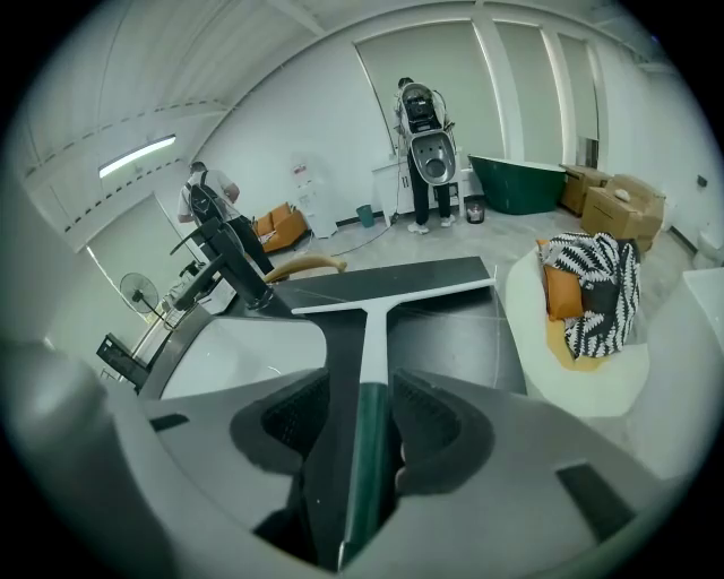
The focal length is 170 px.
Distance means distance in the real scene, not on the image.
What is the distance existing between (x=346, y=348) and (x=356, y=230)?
94.88 inches

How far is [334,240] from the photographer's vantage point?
2.433 meters

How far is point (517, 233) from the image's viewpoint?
1212 mm

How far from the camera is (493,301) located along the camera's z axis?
0.501 ft

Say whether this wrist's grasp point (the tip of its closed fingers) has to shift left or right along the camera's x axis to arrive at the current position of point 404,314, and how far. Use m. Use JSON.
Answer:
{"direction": "right", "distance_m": 0.055}

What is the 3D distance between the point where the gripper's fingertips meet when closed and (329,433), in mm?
80

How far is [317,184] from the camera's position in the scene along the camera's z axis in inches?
88.88

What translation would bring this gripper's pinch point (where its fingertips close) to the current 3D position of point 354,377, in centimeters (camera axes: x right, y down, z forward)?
(0.1, 3.5, 4.8)

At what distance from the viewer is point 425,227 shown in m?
1.752

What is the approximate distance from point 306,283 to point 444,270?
23.1 cm

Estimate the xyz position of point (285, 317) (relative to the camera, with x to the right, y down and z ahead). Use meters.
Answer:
(-0.120, 0.048, 0.256)

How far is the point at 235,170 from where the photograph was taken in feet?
7.446

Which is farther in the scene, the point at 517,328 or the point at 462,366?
the point at 517,328

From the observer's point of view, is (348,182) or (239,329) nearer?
(239,329)

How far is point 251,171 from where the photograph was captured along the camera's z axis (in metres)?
2.275

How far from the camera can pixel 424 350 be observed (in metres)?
0.149

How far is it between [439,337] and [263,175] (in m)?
3.347

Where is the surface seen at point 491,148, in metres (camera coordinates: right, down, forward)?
(1.656, -1.760, 1.495)

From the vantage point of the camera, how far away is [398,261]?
1534 mm

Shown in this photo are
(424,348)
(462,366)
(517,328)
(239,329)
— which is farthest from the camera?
(517,328)

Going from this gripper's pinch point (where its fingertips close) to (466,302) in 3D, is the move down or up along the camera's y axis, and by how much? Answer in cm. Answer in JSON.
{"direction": "up", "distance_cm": 3.6}

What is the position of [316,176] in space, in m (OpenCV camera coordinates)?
(-0.667, -1.629, 2.236)

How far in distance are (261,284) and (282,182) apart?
2.871 metres

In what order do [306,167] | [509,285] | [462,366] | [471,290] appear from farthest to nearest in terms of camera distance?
1. [306,167]
2. [509,285]
3. [471,290]
4. [462,366]

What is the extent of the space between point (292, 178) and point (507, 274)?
2.742 meters

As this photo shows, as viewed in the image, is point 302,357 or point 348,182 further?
point 348,182

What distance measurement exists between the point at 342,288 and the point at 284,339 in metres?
0.119
